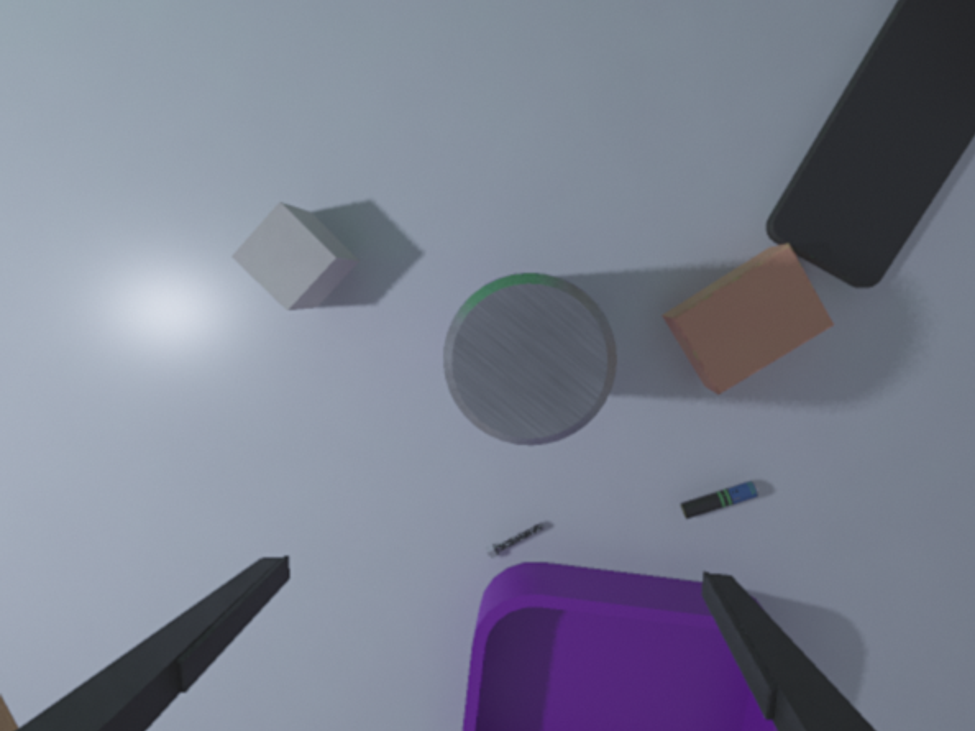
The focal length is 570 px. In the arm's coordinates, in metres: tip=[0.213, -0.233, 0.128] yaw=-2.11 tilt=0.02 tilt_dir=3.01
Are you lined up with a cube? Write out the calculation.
Cube: pixel (294, 258)
Going straight down, the gripper lands at: (516, 444)
Offset right in the image ≈ -0.118 m
Offset up in the image ≈ 0.073 m
Image right, in the arm's axes = (cos(yaw), sin(yaw)) = (cos(-2.11), sin(-2.11)) = (-0.513, -0.858)
Image up, in the arm's axes = (-sin(yaw), cos(yaw)) = (0.858, -0.513)
Move = offset right · image right + offset up · image up = -0.118 · (-0.513, -0.858) + 0.073 · (0.858, -0.513) = (0.123, 0.064) m
New position = tip + move = (0.213, -0.233) + (0.123, 0.064) = (0.336, -0.169) m
Length of the move = √(0.123² + 0.064²) = 0.139 m
Lined up (within 0.02 m)? 0.139 ≥ 0.02, so no
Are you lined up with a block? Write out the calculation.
Block: pixel (749, 319)
Going straight down, the gripper lands at: (516, 444)
Offset right in the image ≈ 0.117 m
Offset up in the image ≈ 0.046 m
Image right, in the arm's axes = (cos(yaw), sin(yaw)) = (cos(-2.11), sin(-2.11)) = (-0.513, -0.858)
Image up, in the arm's axes = (-sin(yaw), cos(yaw)) = (0.858, -0.513)
Move = offset right · image right + offset up · image up = 0.117 · (-0.513, -0.858) + 0.046 · (0.858, -0.513) = (-0.021, -0.124) m
New position = tip + move = (0.213, -0.233) + (-0.021, -0.124) = (0.192, -0.357) m
Length of the move = √((-0.021)² + (-0.124)²) = 0.126 m
Lined up (within 0.02 m)? 0.126 ≥ 0.02, so no
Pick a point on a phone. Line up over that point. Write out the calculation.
Phone: pixel (897, 135)
Going straight down, the gripper lands at: (516, 444)
Offset right in the image ≈ 0.192 m
Offset up in the image ≈ 0.142 m
Image right, in the arm's axes = (cos(yaw), sin(yaw)) = (cos(-2.11), sin(-2.11)) = (-0.513, -0.858)
Image up, in the arm's axes = (-sin(yaw), cos(yaw)) = (0.858, -0.513)
Move = offset right · image right + offset up · image up = 0.192 · (-0.513, -0.858) + 0.142 · (0.858, -0.513) = (0.023, -0.238) m
New position = tip + move = (0.213, -0.233) + (0.023, -0.238) = (0.236, -0.471) m
Length of the move = √(0.023² + (-0.238)²) = 0.239 m
Lined up before moving (within 0.02 m)? 0.239 ≥ 0.02, so no
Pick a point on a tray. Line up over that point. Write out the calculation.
Tray: pixel (606, 687)
Going straight down, the gripper lands at: (516, 444)
Offset right in the image ≈ 0.056 m
Offset up in the image ≈ -0.194 m
Image right, in the arm's axes = (cos(yaw), sin(yaw)) = (cos(-2.11), sin(-2.11)) = (-0.513, -0.858)
Image up, in the arm's axes = (-sin(yaw), cos(yaw)) = (0.858, -0.513)
Move = offset right · image right + offset up · image up = 0.056 · (-0.513, -0.858) + (-0.194) · (0.858, -0.513) = (-0.195, 0.051) m
New position = tip + move = (0.213, -0.233) + (-0.195, 0.051) = (0.018, -0.182) m
Length of the move = √((-0.195)² + 0.051²) = 0.202 m
Lined up before moving (within 0.02 m)? 0.202 ≥ 0.02, so no
